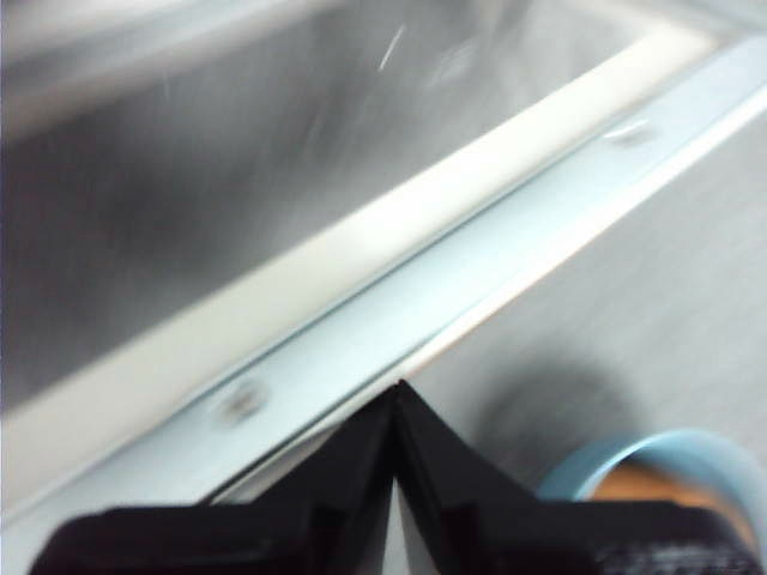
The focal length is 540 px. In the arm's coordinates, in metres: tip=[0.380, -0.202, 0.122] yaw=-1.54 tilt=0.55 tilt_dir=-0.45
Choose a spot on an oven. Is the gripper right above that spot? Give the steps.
Oven: pixel (361, 252)
Where the gripper would land: (322, 388)
Error right in the image ≈ -0.004 m
Error up in the image ≈ 0.042 m
Image right, in the arm's axes = (cos(yaw), sin(yaw)) = (cos(-1.54), sin(-1.54)) = (0.031, -1.000)
Image up, in the arm's axes = (-sin(yaw), cos(yaw)) = (1.000, 0.031)
Move = error right × image right + error up × image up = -0.004 × (0.031, -1.000) + 0.042 × (1.000, 0.031) = (0.042, 0.005) m
Goal = tip + move = (0.380, -0.202) + (0.042, 0.005) = (0.422, -0.197) m
Length of the move = √(0.042² + 0.005²) = 0.042 m
Lined up (within 0.02 m)? 0.042 ≥ 0.02, so no
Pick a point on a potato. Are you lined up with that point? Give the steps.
Potato: pixel (635, 483)
Where the gripper would land: (322, 388)
Error right in the image ≈ 0.140 m
Error up in the image ≈ -0.044 m
Image right, in the arm's axes = (cos(yaw), sin(yaw)) = (cos(-1.54), sin(-1.54)) = (0.031, -1.000)
Image up, in the arm's axes = (-sin(yaw), cos(yaw)) = (1.000, 0.031)
Move = error right × image right + error up × image up = 0.140 × (0.031, -1.000) + (-0.044) × (1.000, 0.031) = (-0.040, -0.141) m
Goal = tip + move = (0.380, -0.202) + (-0.040, -0.141) = (0.340, -0.343) m
Length of the move = √((-0.040)² + (-0.141)²) = 0.147 m
Lined up (within 0.02 m)? 0.147 ≥ 0.02, so no
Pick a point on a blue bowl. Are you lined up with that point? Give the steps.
Blue bowl: pixel (671, 460)
Where the gripper would land: (322, 388)
Error right in the image ≈ 0.162 m
Error up in the image ≈ -0.036 m
Image right, in the arm's axes = (cos(yaw), sin(yaw)) = (cos(-1.54), sin(-1.54)) = (0.031, -1.000)
Image up, in the arm's axes = (-sin(yaw), cos(yaw)) = (1.000, 0.031)
Move = error right × image right + error up × image up = 0.162 × (0.031, -1.000) + (-0.036) × (1.000, 0.031) = (-0.031, -0.163) m
Goal = tip + move = (0.380, -0.202) + (-0.031, -0.163) = (0.349, -0.365) m
Length of the move = √((-0.031)² + (-0.163)²) = 0.166 m
Lined up (within 0.02 m)? 0.166 ≥ 0.02, so no
